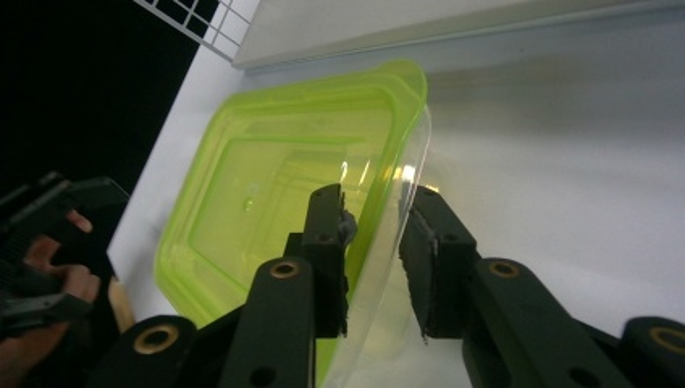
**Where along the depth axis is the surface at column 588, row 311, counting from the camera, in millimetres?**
I'd say 96 millimetres.

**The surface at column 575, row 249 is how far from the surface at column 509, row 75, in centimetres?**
They're about 7.1 centimetres apart.

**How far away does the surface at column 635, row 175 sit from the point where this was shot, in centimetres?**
It's roughly 9.8 centimetres from the lens.

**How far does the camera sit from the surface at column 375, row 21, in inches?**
About 7.3 inches from the camera.

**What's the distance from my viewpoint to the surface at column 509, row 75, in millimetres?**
Roughly 136 millimetres from the viewpoint.

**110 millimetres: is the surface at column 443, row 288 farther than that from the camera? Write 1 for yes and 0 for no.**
0

